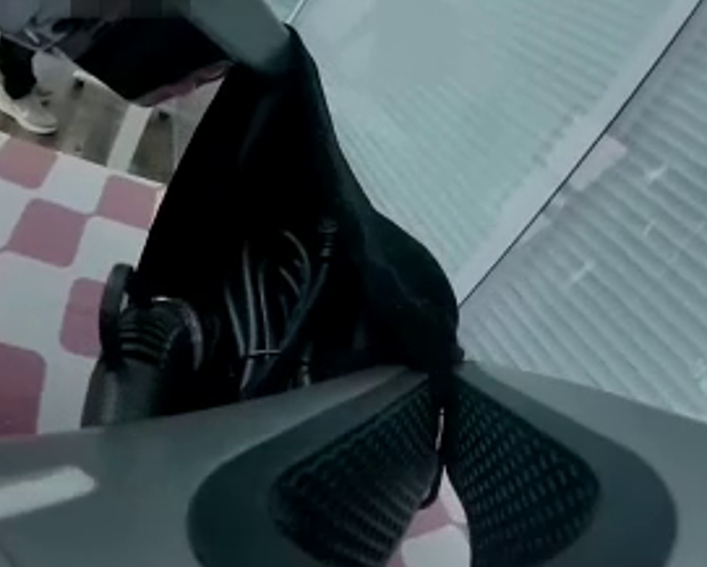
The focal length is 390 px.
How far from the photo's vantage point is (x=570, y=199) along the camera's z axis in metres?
0.437

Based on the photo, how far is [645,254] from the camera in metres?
0.365

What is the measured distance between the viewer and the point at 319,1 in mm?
1011

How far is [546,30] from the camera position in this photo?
1.488 feet

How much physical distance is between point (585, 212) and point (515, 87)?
23.0 centimetres

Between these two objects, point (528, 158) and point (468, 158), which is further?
point (468, 158)

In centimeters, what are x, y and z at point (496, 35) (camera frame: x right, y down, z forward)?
(22.3, -40.1, 52.6)

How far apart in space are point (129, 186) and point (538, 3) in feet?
2.134

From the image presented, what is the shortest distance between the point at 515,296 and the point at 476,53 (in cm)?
40.9

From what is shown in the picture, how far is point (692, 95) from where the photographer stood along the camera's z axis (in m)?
0.309

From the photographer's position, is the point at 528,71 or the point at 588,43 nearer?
the point at 588,43

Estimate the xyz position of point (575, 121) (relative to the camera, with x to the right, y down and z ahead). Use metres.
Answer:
(0.286, -0.203, 0.426)

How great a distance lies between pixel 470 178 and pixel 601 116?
0.219 meters

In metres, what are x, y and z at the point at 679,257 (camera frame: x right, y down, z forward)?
(0.344, -0.009, 0.335)

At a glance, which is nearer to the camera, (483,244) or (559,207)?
(559,207)

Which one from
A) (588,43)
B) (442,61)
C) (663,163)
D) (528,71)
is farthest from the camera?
(442,61)

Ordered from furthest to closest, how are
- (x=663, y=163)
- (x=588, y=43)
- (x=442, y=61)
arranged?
(x=442, y=61) → (x=588, y=43) → (x=663, y=163)

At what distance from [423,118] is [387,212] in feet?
0.594

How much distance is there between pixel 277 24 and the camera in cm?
16.2

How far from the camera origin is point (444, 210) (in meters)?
0.596

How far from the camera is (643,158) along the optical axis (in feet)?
1.192

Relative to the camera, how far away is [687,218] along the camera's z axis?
12.85 inches

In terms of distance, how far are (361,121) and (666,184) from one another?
1.984 ft
